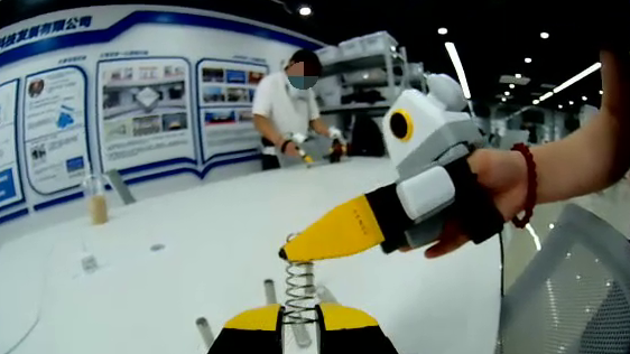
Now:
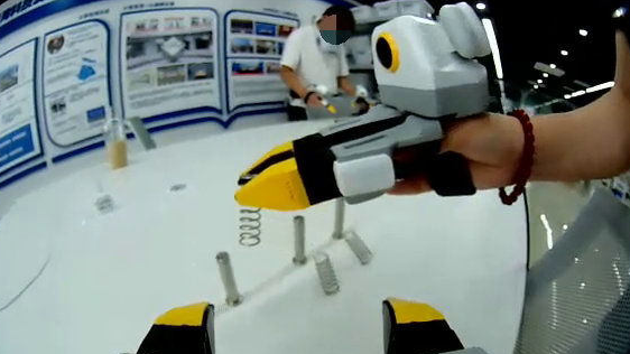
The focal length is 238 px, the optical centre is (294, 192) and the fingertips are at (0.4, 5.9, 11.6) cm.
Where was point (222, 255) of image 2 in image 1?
[201, 321]
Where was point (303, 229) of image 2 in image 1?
[273, 291]
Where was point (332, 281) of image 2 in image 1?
[304, 335]
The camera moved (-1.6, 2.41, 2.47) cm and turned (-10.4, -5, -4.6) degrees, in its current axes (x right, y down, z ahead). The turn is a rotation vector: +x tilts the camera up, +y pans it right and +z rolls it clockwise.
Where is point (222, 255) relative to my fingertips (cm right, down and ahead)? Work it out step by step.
Match in image 1: (201, 321)
Lens distortion: too large to triangulate
Depth ~ 18.6 cm
Right of the camera ~ -5.9 cm
Down from the camera ~ 5.2 cm
Offset = (right, down, depth) - fingertips = (-5.9, 5.2, 18.6) - (0.4, 5.9, 11.6) = (-6.3, -0.7, 7.0) cm
Is that point where the fingertips would close? no
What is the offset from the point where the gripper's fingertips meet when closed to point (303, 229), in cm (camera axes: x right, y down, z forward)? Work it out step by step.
Match in image 1: (273, 291)
Lens distortion: too large to triangulate
Depth ~ 24.3 cm
Right of the camera = (x - centre x) * depth / focal length = (303 - 294) * 24.3 / 238 = 0.9 cm
Down from the camera = (y - centre y) * depth / focal length = (229 - 192) * 24.3 / 238 = 3.8 cm
Offset = (right, down, depth) - fingertips = (0.9, 3.8, 24.3) - (0.4, 5.9, 11.6) = (0.5, -2.1, 12.7) cm
Is that point where the fingertips would close? no
